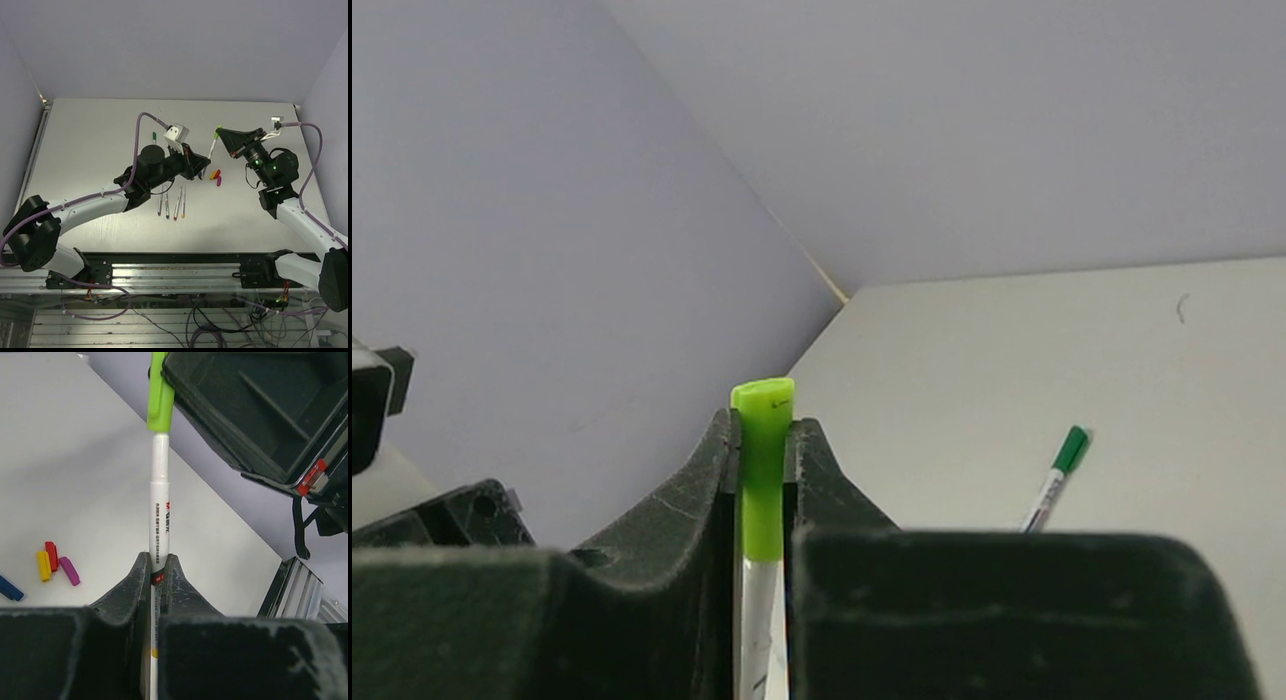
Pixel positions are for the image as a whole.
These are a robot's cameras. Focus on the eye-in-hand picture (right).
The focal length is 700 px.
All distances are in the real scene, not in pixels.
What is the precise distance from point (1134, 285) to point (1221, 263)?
0.072 m

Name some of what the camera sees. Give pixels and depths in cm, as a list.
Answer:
- dark green cap [1056, 474]: 51.5 cm

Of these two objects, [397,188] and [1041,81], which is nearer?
[1041,81]

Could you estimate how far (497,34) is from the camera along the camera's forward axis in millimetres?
760

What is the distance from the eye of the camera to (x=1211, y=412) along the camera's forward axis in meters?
0.483

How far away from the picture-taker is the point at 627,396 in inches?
33.93

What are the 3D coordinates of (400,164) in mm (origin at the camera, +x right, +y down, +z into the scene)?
(-439, -194, 713)

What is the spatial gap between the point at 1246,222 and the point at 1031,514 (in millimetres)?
289

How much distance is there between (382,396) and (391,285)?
0.602 metres

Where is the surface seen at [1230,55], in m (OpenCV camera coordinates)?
(0.272, -0.195, 0.459)

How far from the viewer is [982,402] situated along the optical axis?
2.099 feet

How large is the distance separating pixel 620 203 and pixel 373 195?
261 mm

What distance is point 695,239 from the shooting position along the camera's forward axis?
0.907 metres

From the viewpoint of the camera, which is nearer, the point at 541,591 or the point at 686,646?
the point at 541,591

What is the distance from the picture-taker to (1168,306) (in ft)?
1.918

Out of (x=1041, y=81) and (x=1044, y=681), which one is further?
(x=1041, y=81)

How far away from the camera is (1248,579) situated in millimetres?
388

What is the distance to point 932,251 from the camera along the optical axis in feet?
2.707
